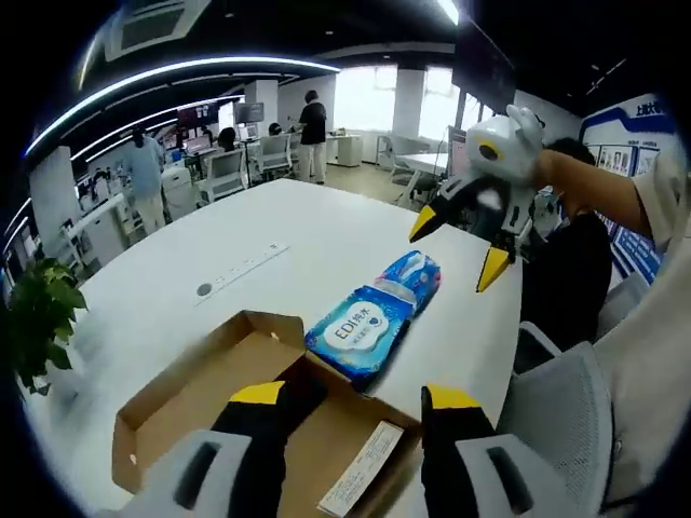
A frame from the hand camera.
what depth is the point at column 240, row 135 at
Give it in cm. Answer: Roughly 254.3 cm
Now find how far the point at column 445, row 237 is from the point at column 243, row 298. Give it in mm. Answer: Roughly 580 mm
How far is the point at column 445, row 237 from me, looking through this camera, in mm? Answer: Roughly 657 mm
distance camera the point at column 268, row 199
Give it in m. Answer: Roughly 0.842 m
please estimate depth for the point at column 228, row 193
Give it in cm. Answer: Roughly 204.5 cm
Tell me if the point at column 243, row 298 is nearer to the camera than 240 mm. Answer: No
